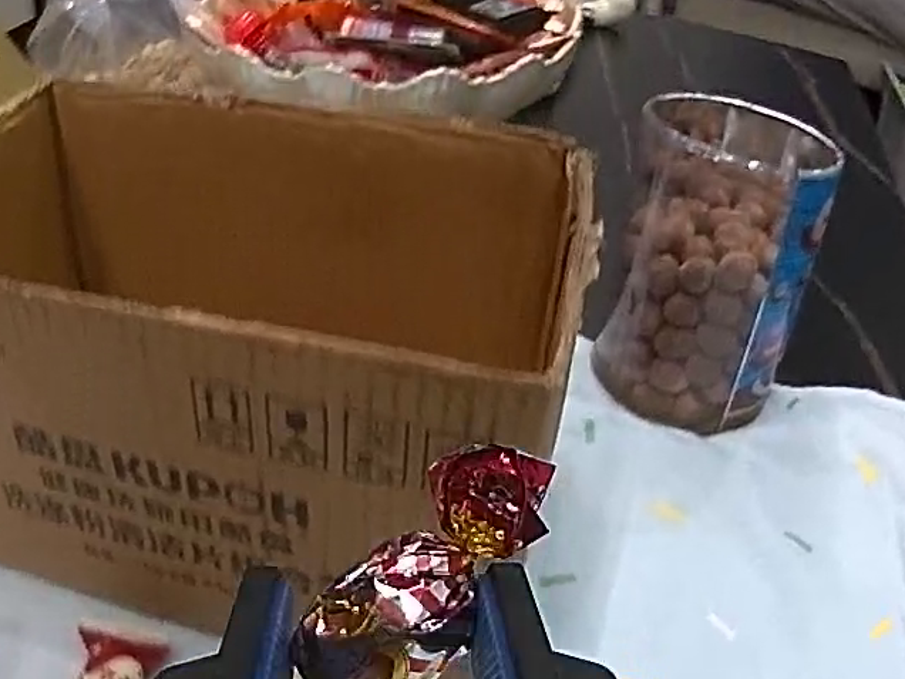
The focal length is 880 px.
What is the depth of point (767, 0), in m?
1.626
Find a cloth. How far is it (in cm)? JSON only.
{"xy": [807, 591], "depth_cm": 33.2}
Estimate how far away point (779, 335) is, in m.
0.383
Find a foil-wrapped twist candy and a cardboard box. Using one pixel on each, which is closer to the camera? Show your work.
Foil-wrapped twist candy: at (372, 642), depth ≈ 10.8 cm
Cardboard box: at (167, 346), depth ≈ 22.4 cm
Comparison: 10.8 < 22.4
Closer: foil-wrapped twist candy
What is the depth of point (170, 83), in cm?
69.6
